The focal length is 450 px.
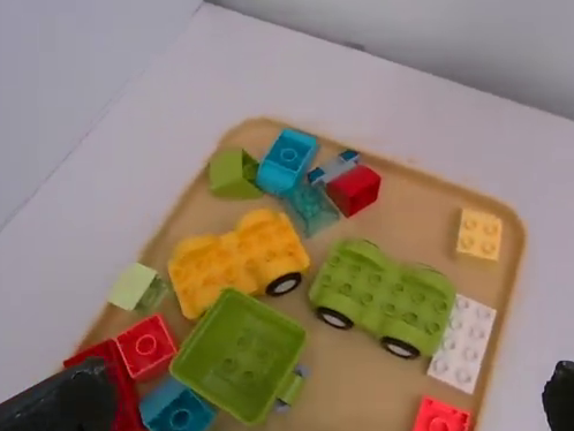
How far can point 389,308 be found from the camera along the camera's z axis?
1.016 feet

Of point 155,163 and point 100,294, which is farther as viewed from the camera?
point 155,163

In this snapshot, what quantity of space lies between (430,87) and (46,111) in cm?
34.8

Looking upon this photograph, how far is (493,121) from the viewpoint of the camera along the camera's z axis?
416 mm

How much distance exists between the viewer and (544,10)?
371 millimetres

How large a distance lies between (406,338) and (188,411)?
0.482 ft

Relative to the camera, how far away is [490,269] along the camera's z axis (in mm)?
338

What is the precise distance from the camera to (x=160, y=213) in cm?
38.8

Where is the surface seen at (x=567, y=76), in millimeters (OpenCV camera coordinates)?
(266, -132, 404)

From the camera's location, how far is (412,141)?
1.345ft

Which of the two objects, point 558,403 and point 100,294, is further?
point 100,294

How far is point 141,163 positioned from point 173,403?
21.8 cm

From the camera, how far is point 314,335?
0.32m

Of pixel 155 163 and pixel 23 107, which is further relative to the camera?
pixel 155 163

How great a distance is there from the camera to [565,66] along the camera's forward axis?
397 millimetres

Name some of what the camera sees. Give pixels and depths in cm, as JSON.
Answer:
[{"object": "small red block", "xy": [353, 188], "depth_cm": 35.1}, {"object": "open green box", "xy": [238, 354], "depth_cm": 30.2}]

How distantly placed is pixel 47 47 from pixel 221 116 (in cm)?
14.8

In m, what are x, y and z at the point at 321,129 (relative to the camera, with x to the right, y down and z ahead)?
(0.032, -0.080, 0.423)
